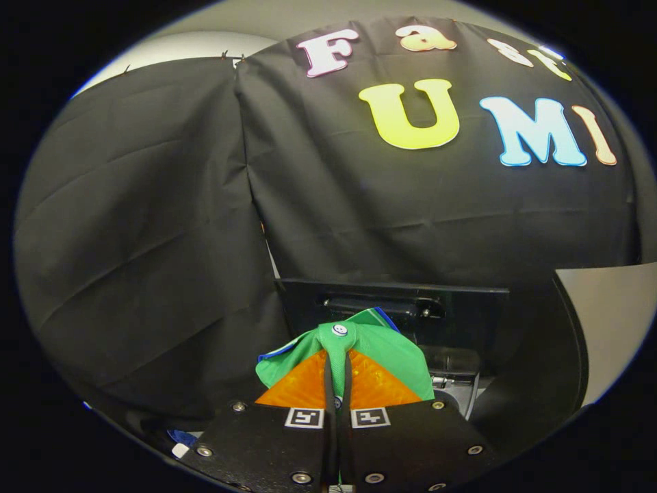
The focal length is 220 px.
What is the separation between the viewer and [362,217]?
2.508 ft

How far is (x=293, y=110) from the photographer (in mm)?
691

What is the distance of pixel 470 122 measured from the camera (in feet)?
1.691

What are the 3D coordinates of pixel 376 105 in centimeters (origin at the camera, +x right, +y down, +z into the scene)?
(15.5, -56.6, 61.7)

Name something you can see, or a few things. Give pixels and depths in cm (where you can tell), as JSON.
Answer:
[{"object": "pale wall", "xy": [617, 322]}, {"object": "washing machine", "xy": [391, 301], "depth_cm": 28.5}, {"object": "small white snap button", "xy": [340, 330]}, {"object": "green garment", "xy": [402, 352]}, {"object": "small blue-and-white scrap", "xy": [181, 438]}, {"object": "booth", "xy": [138, 226]}]

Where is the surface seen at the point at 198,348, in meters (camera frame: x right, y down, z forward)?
(-0.489, 0.420, 0.639)

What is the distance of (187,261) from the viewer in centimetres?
63.8

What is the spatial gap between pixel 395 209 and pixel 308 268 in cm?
40.8

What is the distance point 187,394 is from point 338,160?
1180 mm

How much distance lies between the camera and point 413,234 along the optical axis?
720mm

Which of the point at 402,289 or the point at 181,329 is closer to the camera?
the point at 402,289

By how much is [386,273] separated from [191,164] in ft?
2.808

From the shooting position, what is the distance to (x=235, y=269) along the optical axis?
0.746 m

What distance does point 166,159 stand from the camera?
566mm

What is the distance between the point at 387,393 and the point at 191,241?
753mm

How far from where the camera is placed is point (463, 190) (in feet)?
1.999

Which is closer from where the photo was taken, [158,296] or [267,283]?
[158,296]

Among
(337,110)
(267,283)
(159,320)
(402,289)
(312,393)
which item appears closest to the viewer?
(312,393)
